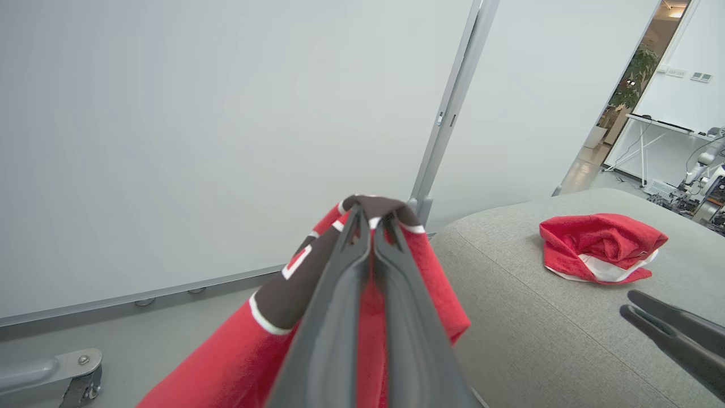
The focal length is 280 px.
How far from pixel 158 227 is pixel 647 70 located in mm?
4794

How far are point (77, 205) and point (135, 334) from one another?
0.960ft

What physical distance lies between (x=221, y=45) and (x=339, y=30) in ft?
0.665

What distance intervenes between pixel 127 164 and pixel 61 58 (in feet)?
0.520

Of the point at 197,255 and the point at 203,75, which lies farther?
the point at 197,255

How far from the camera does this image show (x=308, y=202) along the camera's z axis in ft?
2.115

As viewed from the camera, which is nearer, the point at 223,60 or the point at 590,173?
the point at 223,60

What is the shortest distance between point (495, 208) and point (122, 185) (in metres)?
0.735

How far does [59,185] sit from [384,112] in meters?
0.587

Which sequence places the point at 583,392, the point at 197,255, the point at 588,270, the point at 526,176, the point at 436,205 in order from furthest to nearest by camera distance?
the point at 526,176 > the point at 436,205 > the point at 197,255 > the point at 588,270 > the point at 583,392

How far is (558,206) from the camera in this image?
701 mm

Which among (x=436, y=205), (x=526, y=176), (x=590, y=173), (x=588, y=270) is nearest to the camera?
(x=588, y=270)

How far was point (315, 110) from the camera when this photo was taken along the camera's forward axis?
0.545 meters

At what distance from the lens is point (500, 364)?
430 millimetres

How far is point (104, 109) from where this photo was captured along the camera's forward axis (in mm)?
374

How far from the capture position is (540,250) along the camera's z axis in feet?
1.592

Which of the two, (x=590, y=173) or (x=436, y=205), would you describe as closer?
(x=436, y=205)

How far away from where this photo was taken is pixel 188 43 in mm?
388

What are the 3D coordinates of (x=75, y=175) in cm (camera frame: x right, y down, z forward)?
(-42.8, -2.9, 39.1)

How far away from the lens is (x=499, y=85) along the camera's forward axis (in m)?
0.789

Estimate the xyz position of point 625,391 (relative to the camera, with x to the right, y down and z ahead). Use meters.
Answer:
(0.327, 0.246, 0.320)

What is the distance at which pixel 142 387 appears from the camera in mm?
458

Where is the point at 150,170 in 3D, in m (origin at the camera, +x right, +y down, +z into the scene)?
(-0.347, -0.040, 0.443)
